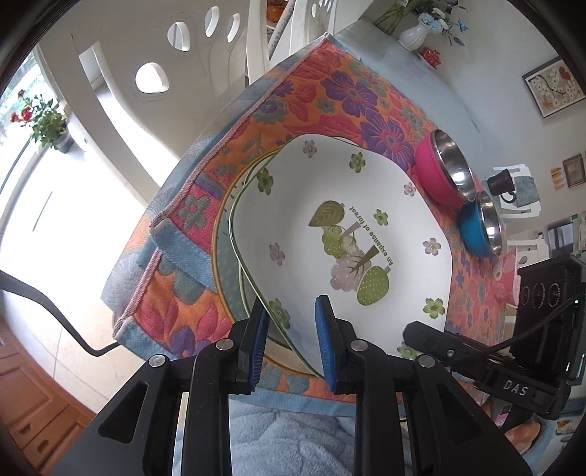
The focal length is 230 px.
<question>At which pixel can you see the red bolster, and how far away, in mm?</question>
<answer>red bolster not found</answer>
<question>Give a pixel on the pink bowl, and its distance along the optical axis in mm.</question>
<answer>(444, 167), 220 millimetres</answer>
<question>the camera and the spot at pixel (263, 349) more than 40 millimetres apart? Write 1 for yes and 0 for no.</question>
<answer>1</answer>
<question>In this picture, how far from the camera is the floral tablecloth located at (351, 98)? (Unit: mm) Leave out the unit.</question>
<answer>271</answer>
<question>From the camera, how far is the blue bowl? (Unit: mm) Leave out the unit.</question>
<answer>255</answer>
